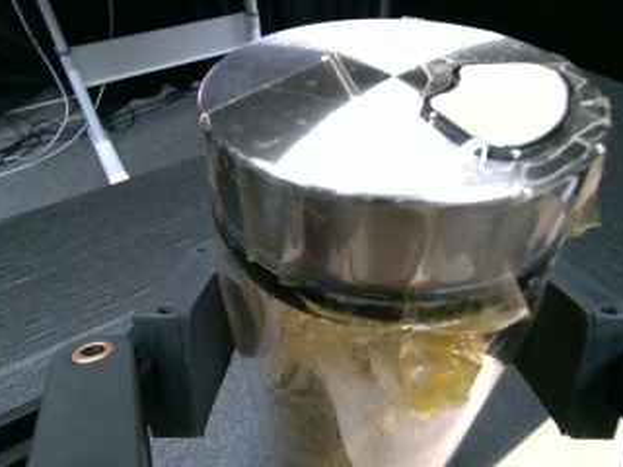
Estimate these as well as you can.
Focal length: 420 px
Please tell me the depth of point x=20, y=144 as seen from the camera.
The depth is 176.6 centimetres.
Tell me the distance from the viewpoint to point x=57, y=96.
Maybe 180.5 centimetres.
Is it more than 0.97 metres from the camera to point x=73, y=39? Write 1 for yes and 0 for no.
1
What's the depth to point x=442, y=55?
Around 8.0 centimetres.
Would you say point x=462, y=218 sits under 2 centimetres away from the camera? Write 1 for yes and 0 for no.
0
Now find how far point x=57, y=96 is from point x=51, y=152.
Around 26.2 centimetres, point to point.
